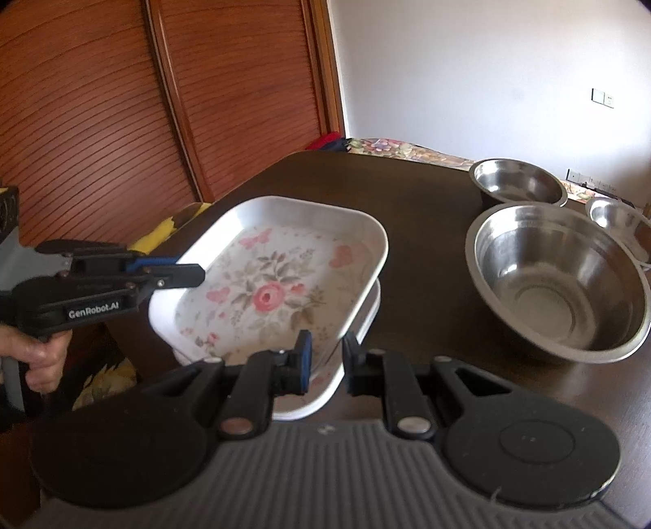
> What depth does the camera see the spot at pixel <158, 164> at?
The depth is 0.77 meters.
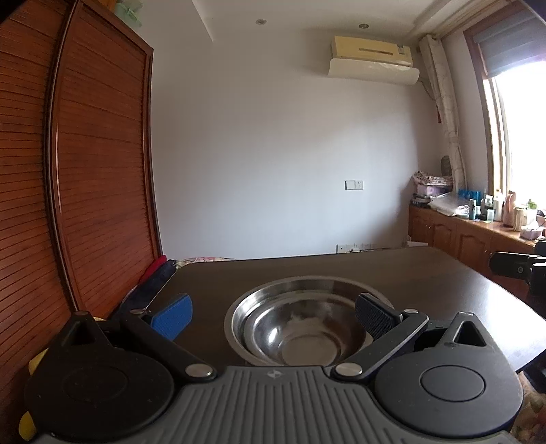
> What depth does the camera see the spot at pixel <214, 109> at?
The depth is 2.08 meters.
